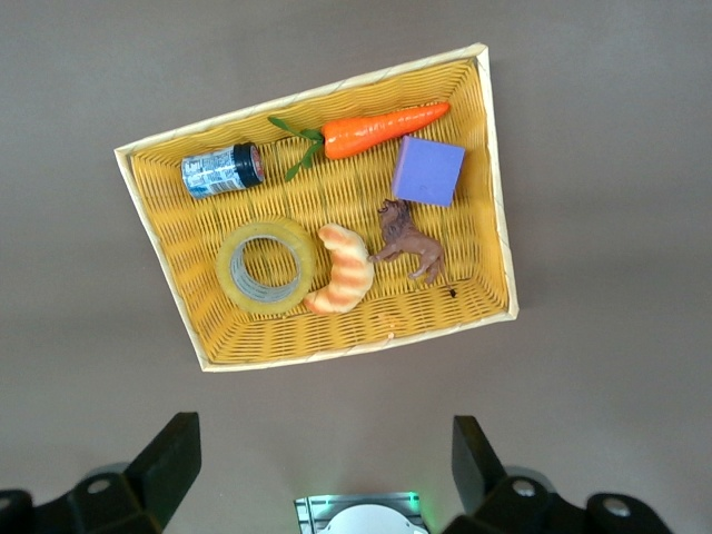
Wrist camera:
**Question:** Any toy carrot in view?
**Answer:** Yes

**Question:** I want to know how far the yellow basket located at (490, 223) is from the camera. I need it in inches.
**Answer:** 18.3 inches

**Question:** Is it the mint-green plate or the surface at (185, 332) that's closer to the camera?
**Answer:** I'd need a view that shows the mint-green plate, and this one doesn't.

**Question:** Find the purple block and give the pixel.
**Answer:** (428, 170)

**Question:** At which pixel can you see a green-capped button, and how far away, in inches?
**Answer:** The camera can't see the green-capped button from here.

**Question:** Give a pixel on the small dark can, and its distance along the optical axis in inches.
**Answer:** (223, 170), 18.1 inches

